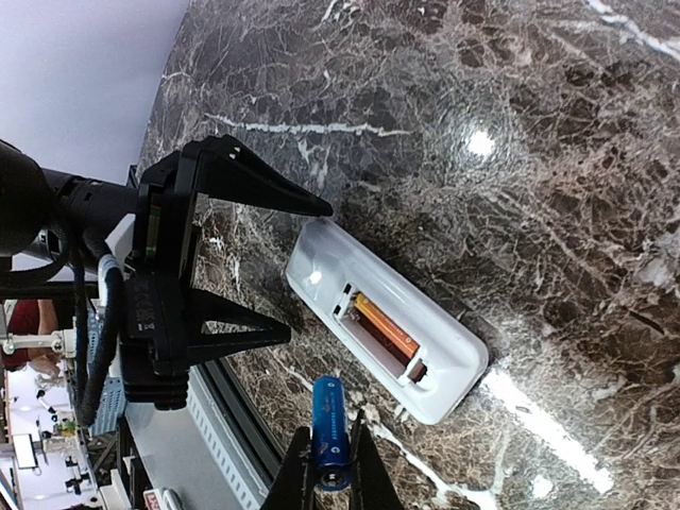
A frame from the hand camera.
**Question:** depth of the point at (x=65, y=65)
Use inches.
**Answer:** 17.5 in.

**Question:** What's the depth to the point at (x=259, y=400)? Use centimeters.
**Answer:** 28.0 cm.

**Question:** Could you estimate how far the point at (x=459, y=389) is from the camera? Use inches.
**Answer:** 5.6 in.

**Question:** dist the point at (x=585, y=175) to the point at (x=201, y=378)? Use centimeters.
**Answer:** 37.7 cm.

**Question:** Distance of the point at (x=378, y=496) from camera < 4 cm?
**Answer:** No.

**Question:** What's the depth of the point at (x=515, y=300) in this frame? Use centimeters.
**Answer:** 14.2 cm.

